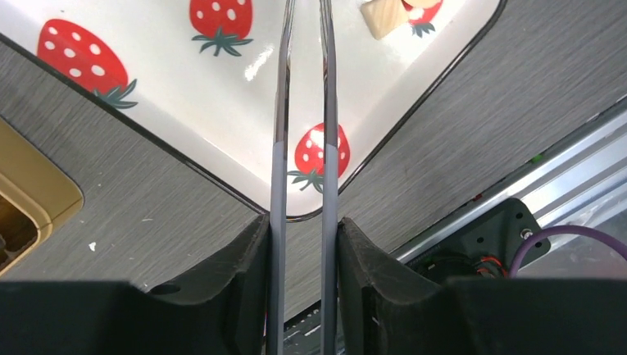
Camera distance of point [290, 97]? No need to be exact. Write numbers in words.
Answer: Twenty-eight centimetres.
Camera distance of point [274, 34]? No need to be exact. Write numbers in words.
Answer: Twenty-seven centimetres.
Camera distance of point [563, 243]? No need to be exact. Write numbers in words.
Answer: Thirty-four centimetres.
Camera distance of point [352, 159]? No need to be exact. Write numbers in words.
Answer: Twenty-nine centimetres.
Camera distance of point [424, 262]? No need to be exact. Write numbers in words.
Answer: Thirty-four centimetres.
